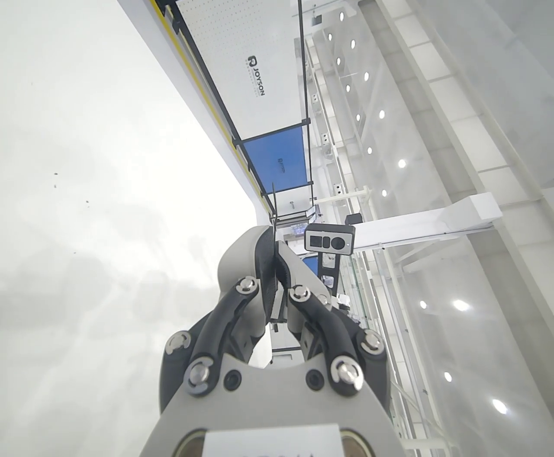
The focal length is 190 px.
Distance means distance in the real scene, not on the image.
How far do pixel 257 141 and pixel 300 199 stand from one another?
1.22m

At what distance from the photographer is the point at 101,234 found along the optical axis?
186mm

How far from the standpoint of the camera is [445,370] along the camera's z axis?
3.24 meters

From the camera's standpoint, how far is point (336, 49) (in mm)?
4543

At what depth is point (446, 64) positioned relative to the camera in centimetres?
306.2

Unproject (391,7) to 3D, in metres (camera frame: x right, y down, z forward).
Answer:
(2.149, -4.051, 3.460)

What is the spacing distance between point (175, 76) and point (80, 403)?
168.5 centimetres

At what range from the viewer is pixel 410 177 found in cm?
345.2

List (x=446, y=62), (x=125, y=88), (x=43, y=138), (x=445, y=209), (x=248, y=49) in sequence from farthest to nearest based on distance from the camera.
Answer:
(x=446, y=62)
(x=445, y=209)
(x=248, y=49)
(x=125, y=88)
(x=43, y=138)

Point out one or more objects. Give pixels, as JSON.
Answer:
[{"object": "thin black zip tie", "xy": [274, 193]}]

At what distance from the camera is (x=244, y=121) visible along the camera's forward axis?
5.669ft

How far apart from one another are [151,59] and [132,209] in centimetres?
24.7

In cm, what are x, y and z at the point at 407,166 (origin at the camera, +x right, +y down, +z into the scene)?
(247.8, -119.7, 351.3)

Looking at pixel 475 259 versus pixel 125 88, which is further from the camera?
pixel 475 259

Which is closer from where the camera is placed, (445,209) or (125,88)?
(125,88)

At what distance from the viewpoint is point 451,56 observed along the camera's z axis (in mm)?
3005

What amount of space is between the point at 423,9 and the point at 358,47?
1.18m

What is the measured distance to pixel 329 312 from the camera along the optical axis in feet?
0.26
